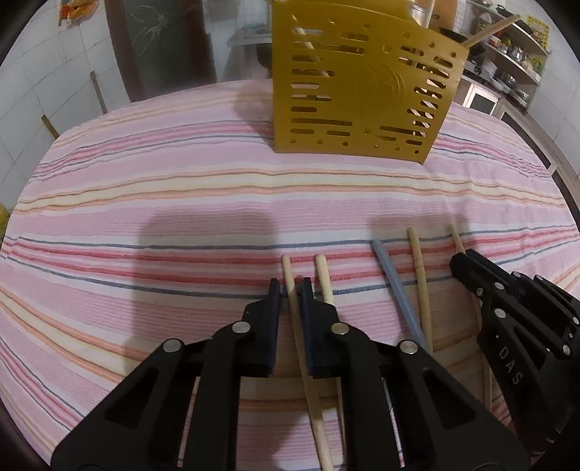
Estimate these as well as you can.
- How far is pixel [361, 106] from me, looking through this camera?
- 0.147 m.
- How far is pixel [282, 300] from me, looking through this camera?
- 0.119 m.
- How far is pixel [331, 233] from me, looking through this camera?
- 0.142 m.
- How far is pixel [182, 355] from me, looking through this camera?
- 0.062 m.
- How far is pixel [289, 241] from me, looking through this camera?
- 0.138 m.
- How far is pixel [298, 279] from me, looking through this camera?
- 0.125 m.
